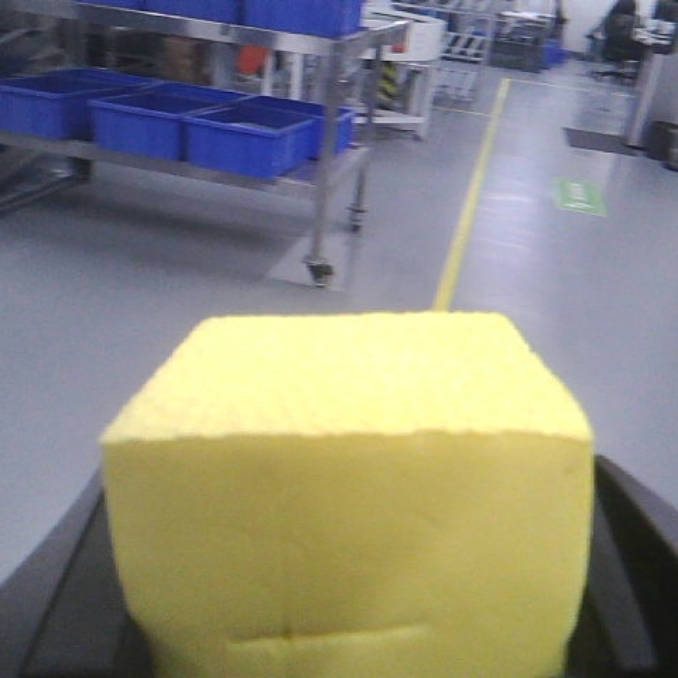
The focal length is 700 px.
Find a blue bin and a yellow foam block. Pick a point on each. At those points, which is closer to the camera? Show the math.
Blue bin: pixel (242, 140), depth ≈ 234.3 cm
Yellow foam block: pixel (351, 495), depth ≈ 7.7 cm
Depths: 7.7 < 234.3
Answer: yellow foam block
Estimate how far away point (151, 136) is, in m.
2.43
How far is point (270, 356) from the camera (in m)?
0.09
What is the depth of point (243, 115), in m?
2.72
